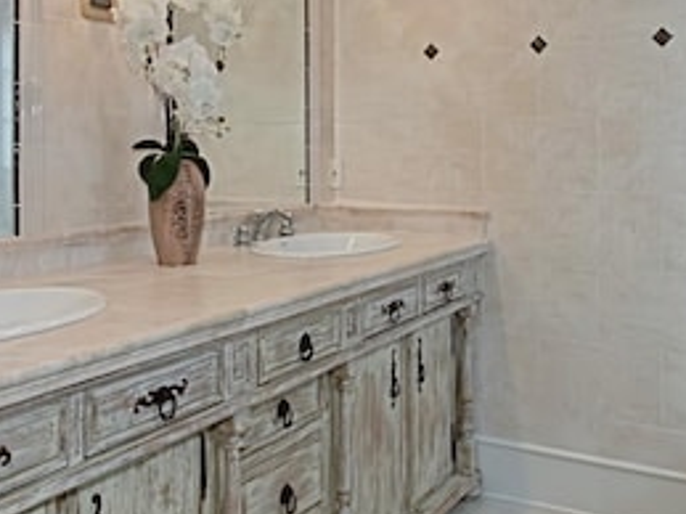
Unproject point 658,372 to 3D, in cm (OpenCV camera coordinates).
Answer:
(104, 37, 267)

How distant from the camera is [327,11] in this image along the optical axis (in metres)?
3.13

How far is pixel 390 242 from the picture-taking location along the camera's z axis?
2.80m

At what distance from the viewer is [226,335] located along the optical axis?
1.63 metres

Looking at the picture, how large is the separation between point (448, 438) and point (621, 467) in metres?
0.58

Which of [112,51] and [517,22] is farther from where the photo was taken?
[517,22]

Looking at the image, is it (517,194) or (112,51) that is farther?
(517,194)

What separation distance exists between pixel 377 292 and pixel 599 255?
915 millimetres

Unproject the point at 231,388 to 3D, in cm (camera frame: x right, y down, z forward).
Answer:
(-22, 26, 168)

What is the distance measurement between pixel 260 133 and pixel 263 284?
1123 mm

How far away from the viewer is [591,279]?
108 inches

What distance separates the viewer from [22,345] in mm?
1300

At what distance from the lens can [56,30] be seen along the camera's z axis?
2.01 meters

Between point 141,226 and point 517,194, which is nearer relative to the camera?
point 141,226

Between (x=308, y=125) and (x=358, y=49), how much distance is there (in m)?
0.36

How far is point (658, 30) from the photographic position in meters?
2.54

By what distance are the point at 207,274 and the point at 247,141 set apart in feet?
2.93

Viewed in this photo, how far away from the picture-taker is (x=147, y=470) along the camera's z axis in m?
1.53

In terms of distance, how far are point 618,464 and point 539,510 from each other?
33 centimetres

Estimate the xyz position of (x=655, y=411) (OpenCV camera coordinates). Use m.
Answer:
(1.03, 0.50, 2.70)

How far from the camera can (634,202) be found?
8.66ft
